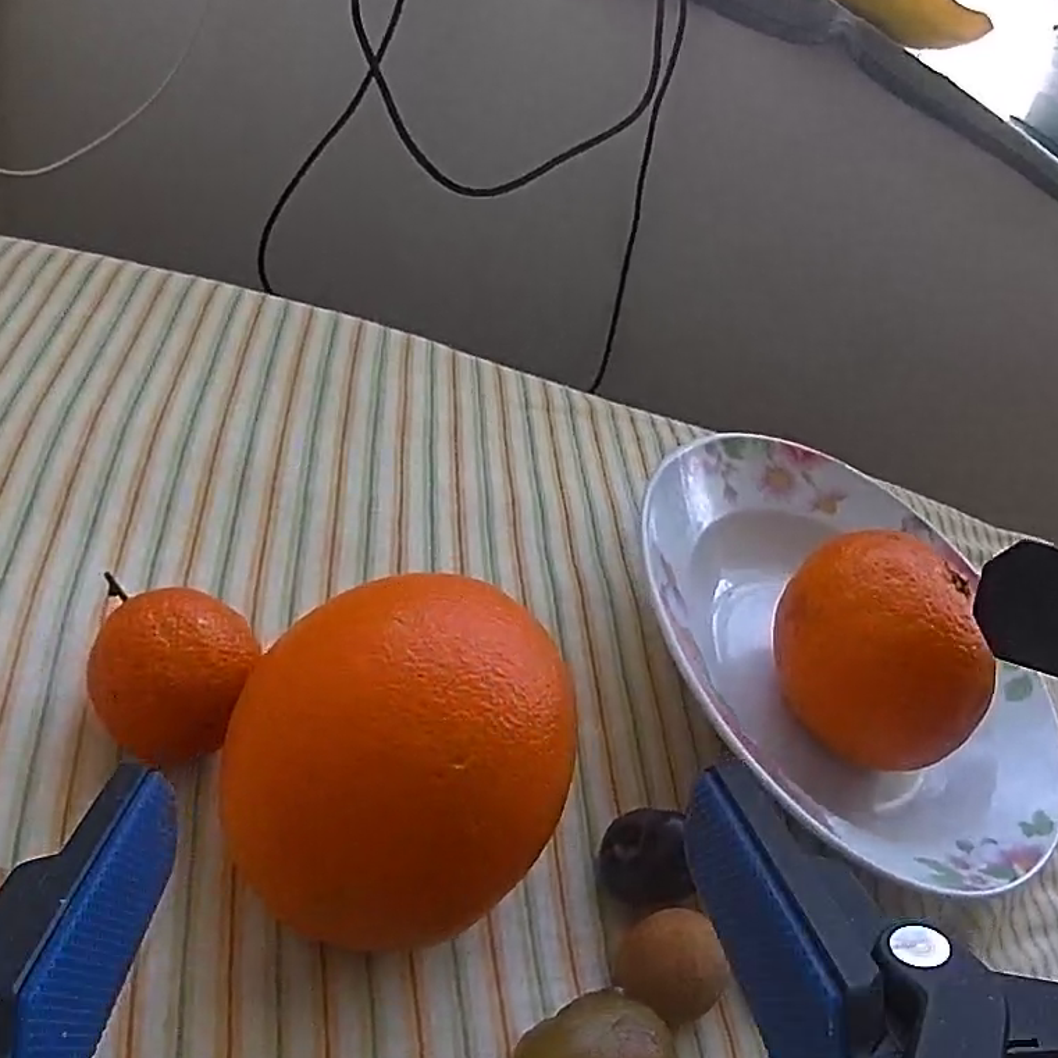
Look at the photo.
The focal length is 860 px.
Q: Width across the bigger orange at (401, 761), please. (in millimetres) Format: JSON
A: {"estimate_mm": 62}
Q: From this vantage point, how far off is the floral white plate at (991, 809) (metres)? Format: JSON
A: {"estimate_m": 0.213}
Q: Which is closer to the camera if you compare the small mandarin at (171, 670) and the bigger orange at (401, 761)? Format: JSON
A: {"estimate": "bigger orange"}
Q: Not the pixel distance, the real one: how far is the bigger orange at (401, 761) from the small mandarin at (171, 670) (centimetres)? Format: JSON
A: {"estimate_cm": 5.3}
